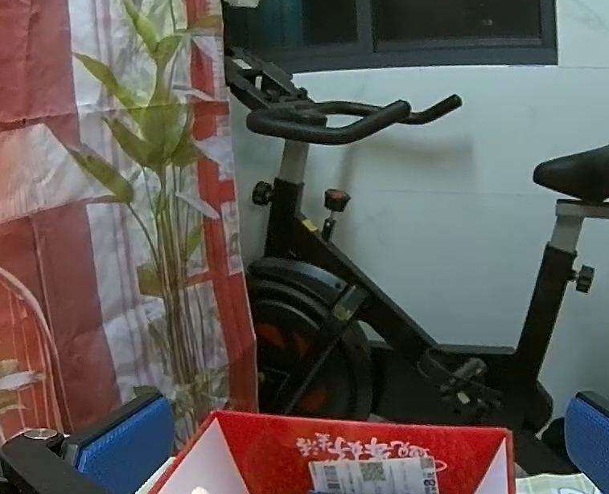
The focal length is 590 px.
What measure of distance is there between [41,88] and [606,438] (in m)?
0.84

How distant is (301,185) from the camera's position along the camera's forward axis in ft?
4.23

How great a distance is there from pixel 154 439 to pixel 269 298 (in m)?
1.24

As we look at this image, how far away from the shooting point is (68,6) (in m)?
0.80

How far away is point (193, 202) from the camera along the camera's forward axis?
3.636ft

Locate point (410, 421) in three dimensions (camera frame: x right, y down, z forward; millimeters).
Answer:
(244, 410, 1354)

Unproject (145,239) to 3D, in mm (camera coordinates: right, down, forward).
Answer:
(-272, -13, 1002)

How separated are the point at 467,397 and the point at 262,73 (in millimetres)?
815

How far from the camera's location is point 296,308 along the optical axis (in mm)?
1334

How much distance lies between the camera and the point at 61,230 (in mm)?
834

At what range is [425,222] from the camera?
1.47 meters

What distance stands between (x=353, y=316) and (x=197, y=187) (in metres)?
0.44

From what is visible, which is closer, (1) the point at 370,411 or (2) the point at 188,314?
(2) the point at 188,314

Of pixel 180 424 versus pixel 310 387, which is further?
pixel 310 387

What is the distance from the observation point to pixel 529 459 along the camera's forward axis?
1188mm

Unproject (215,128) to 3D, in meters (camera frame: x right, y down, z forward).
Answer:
(-0.175, -0.229, 1.142)

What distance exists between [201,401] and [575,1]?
1.19 m

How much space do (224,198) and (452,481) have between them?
2.550 ft

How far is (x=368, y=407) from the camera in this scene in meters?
1.36

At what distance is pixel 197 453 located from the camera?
0.56 meters

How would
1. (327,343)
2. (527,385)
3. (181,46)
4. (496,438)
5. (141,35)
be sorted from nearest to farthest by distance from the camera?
1. (496,438)
2. (141,35)
3. (181,46)
4. (527,385)
5. (327,343)

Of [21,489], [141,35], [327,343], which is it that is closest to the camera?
[21,489]
